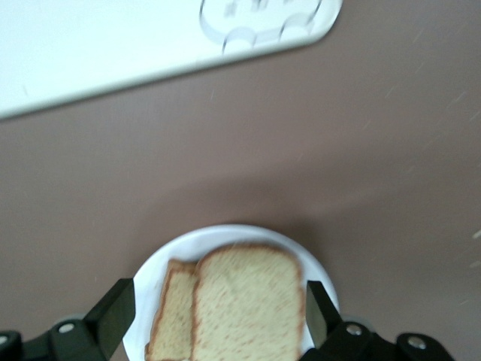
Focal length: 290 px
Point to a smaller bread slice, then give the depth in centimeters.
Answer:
(175, 315), 29 cm
